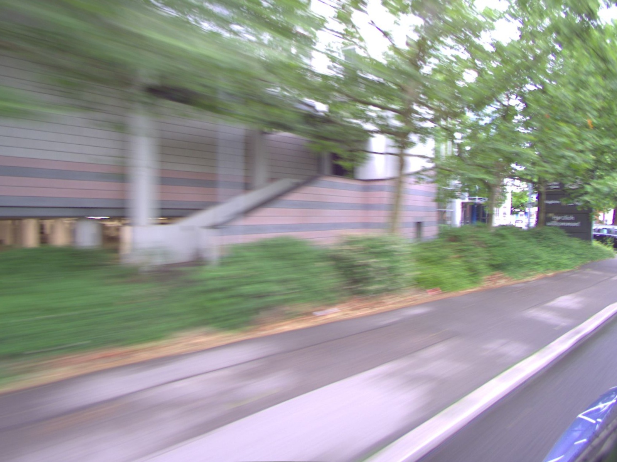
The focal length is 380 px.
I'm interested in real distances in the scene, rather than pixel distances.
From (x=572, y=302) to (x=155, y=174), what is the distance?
37.7 feet

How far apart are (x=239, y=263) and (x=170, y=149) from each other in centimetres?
899

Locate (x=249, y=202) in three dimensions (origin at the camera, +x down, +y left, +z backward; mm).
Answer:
(-981, 2121, -13663)

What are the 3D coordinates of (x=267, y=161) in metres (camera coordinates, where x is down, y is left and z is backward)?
(-2.74, 1.68, -15.54)

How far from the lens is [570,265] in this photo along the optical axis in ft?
43.1

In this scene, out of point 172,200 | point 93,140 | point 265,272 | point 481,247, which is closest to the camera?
point 265,272

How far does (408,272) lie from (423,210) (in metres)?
12.0

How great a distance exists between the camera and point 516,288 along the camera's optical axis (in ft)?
28.9

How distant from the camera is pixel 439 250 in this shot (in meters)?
9.27

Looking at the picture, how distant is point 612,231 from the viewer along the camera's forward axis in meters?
23.4

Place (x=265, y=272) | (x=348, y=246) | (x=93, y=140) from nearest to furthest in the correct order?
(x=265, y=272) < (x=348, y=246) < (x=93, y=140)

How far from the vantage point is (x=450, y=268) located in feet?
28.6

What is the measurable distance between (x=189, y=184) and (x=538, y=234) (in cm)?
1306

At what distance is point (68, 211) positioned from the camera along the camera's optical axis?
1066 centimetres

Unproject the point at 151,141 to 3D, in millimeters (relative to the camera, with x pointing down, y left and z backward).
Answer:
(-2818, 5129, -12164)

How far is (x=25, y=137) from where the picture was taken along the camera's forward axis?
9767 mm

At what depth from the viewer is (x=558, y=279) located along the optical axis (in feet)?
34.9

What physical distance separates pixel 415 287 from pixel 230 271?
4.38m

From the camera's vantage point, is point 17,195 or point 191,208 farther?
point 191,208

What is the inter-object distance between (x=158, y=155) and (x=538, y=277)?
1182 centimetres

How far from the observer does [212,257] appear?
16.4 feet

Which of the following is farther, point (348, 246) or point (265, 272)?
point (348, 246)

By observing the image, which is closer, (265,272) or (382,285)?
(265,272)
